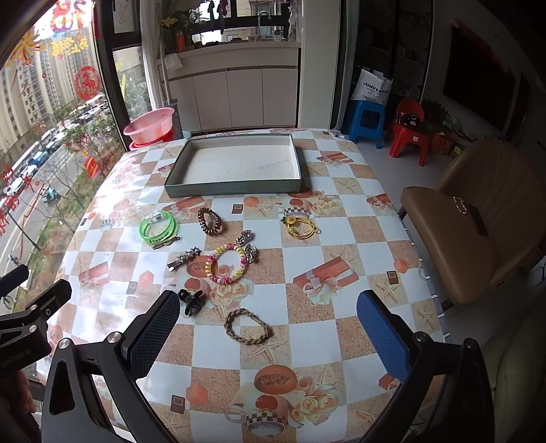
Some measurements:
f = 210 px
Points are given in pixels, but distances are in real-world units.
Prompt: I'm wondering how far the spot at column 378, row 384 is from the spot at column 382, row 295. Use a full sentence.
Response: A string stretched from the spot at column 382, row 295 to the spot at column 378, row 384 would measure 139 millimeters.

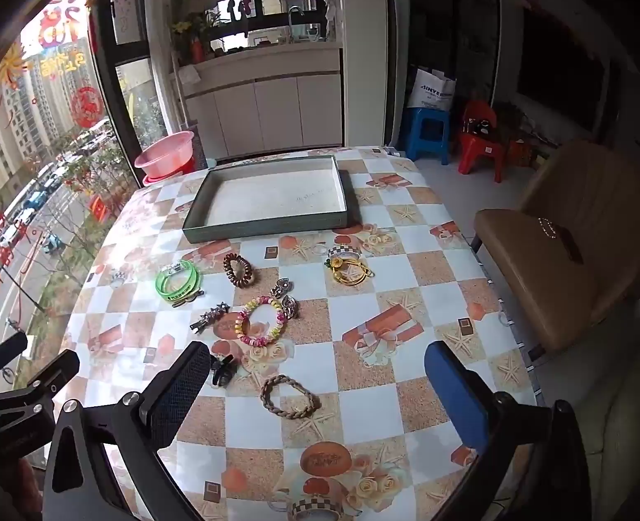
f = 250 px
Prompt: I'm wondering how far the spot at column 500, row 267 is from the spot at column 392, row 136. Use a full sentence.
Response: A string stretched from the spot at column 392, row 136 to the spot at column 500, row 267 would measure 1380 millimeters.

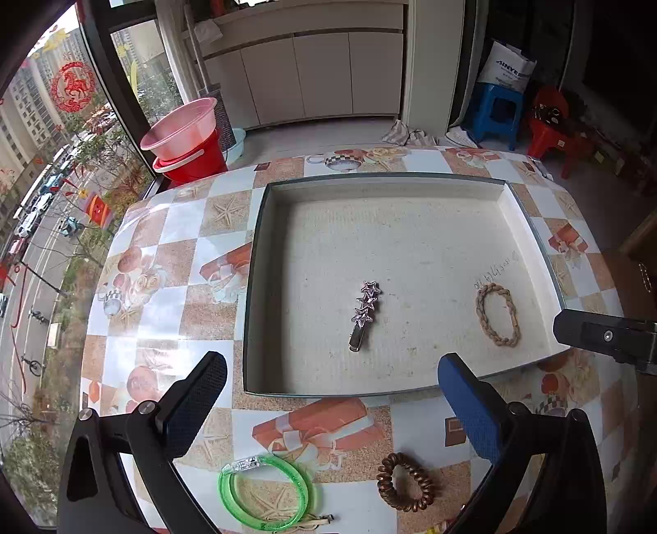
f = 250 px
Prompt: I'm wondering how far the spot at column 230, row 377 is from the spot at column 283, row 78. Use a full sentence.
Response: A string stretched from the spot at column 283, row 78 to the spot at column 230, row 377 would measure 1505 millimeters.

